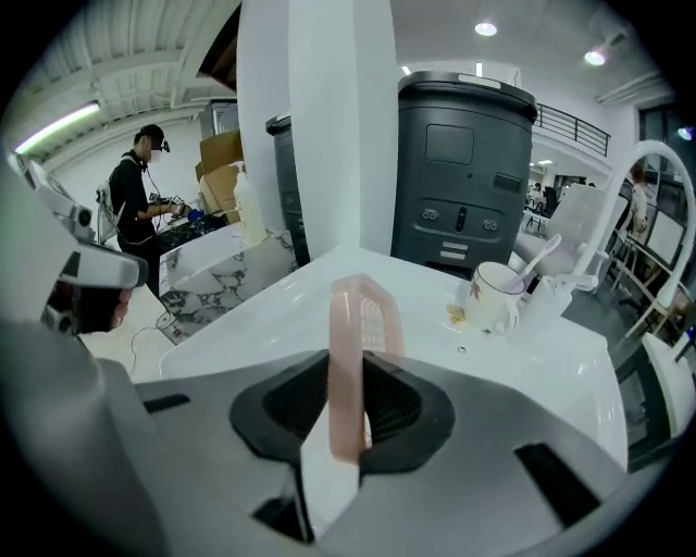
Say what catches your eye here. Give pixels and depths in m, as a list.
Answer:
- mug [495,293]: 0.178 m

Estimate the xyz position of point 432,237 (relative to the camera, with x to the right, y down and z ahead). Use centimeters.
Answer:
(33.0, -13.7, 58.7)

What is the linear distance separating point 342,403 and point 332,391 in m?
0.011

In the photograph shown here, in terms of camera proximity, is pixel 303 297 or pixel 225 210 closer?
pixel 303 297

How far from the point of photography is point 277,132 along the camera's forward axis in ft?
2.426

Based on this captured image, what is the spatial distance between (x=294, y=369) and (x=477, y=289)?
0.252m

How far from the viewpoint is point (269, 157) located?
2.858 ft

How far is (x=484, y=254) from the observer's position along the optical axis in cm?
53.3

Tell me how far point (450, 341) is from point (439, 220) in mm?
472

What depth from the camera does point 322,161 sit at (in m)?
0.357

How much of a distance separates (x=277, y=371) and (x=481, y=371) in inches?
10.69

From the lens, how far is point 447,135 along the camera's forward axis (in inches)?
15.25

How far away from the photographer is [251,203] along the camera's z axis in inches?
20.21

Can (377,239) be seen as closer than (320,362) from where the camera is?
No

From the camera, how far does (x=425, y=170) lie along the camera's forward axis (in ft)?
1.570

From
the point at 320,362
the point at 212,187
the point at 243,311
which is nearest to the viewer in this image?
the point at 320,362

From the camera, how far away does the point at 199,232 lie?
90.1 cm

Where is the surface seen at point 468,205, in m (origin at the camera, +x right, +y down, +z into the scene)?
(0.426, -0.239, 0.476)
